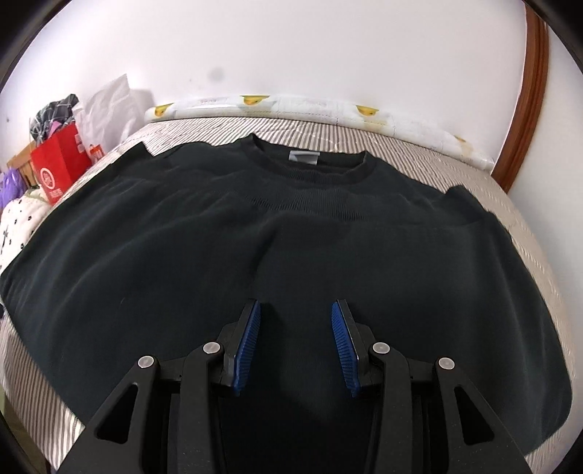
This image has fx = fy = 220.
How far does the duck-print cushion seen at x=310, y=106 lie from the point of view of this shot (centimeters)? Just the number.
41.3
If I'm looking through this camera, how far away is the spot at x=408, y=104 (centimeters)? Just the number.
39.8
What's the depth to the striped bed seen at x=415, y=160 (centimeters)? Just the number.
35.1
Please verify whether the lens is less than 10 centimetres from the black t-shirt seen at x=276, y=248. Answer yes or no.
no
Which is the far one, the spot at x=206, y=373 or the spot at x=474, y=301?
spot at x=474, y=301
